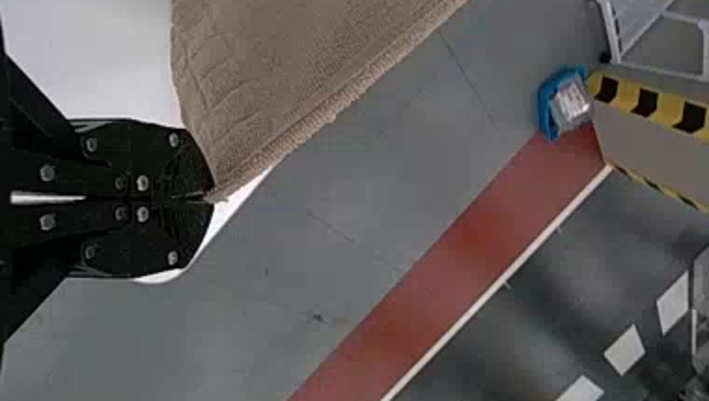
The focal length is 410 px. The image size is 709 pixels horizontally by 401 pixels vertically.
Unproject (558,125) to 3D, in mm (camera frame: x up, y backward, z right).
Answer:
(356, -1929, 973)

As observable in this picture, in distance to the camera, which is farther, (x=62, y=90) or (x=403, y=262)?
(x=403, y=262)

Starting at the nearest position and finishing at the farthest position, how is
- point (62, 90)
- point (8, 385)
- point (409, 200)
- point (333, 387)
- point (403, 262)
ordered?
point (62, 90)
point (8, 385)
point (409, 200)
point (403, 262)
point (333, 387)

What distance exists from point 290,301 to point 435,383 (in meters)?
1.843

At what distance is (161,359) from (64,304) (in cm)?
46.9

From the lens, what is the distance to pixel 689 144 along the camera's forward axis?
1789 mm

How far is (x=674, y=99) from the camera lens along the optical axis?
1.744 m

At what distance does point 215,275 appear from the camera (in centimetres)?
151.2

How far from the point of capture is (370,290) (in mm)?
2048

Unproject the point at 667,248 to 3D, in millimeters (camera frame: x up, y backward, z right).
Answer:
(-510, -4269, 3287)

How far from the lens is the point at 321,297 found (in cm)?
188.7

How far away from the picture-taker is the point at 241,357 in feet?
5.994

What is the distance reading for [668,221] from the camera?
3.844 meters

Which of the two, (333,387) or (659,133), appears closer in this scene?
(659,133)

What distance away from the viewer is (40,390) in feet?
4.582

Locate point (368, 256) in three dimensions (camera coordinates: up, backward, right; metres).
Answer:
(-0.261, -1.899, 0.065)

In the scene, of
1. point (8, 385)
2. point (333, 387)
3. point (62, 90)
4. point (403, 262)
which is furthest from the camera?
point (333, 387)

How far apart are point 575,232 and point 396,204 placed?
1.807m

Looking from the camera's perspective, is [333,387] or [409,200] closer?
[409,200]

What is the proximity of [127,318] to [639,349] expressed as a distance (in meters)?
7.349

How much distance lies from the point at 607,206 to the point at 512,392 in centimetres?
230.2

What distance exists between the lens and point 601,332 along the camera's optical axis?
15.506 feet

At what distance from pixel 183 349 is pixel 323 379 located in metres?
0.924
